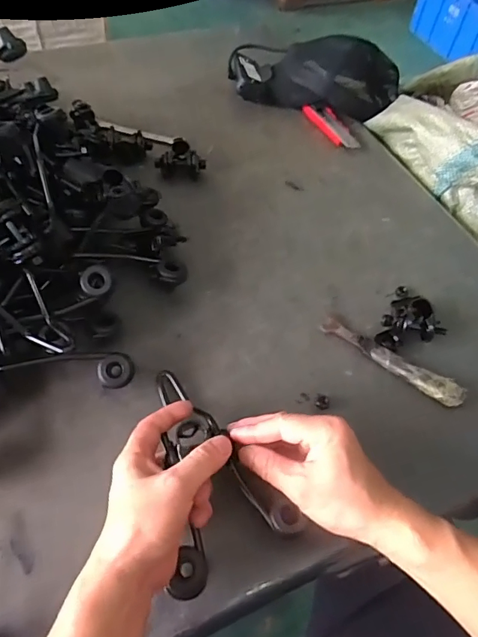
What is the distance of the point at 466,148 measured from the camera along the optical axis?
63.9 cm

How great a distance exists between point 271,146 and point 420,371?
427 millimetres

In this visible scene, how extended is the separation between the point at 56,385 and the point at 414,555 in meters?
0.346

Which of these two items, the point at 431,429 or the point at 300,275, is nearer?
the point at 431,429

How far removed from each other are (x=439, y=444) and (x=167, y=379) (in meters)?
0.293

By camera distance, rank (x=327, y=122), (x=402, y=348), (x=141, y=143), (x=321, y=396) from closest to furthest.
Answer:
(x=321, y=396) → (x=402, y=348) → (x=141, y=143) → (x=327, y=122)

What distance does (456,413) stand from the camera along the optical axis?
1.581 ft

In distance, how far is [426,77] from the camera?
0.960 metres

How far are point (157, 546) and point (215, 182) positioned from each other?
0.501 m

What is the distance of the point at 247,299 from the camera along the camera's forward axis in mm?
548

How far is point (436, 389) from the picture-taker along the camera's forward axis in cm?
47.9

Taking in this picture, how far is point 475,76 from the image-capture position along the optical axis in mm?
915

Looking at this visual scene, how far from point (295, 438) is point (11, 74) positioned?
0.741 metres

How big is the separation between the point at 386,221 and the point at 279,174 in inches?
6.69

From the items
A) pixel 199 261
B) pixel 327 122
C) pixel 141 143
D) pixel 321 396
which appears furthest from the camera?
pixel 327 122

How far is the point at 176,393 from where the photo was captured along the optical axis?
0.465 metres

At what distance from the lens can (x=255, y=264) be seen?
0.582 meters

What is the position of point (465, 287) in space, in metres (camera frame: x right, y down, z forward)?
(0.279, -0.038, 0.575)

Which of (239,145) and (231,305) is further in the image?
(239,145)

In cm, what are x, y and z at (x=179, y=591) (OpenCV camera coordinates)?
(-4.5, 20.4, 34.9)

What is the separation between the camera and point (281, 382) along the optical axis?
492 mm

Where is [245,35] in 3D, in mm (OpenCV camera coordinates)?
(12, -556, 918)
